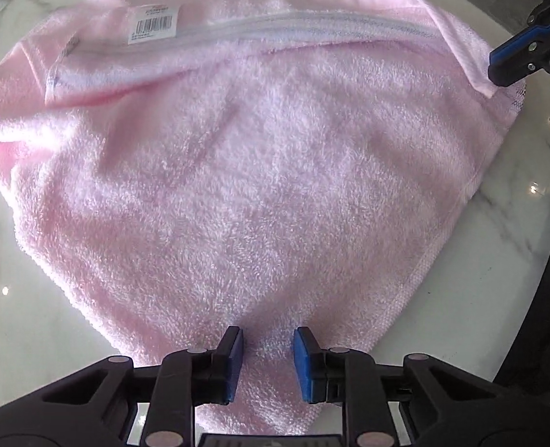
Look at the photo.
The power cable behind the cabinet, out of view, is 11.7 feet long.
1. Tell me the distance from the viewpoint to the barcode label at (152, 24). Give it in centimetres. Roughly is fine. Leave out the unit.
19
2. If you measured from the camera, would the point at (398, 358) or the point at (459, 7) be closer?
point at (398, 358)
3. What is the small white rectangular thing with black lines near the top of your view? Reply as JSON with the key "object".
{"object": "barcode label"}
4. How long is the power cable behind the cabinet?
11.7 feet
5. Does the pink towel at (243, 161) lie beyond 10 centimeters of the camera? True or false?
true
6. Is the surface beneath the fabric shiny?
Yes, it's shiny.
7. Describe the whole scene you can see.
A pink, fuzzy towel lies spread over a pale, glossy surface with grey veining, with part of it folded near the top. Black gripper fingers reach in from the bottom edge, and another dark gripper-like tip with a blue part shows at the upper right.
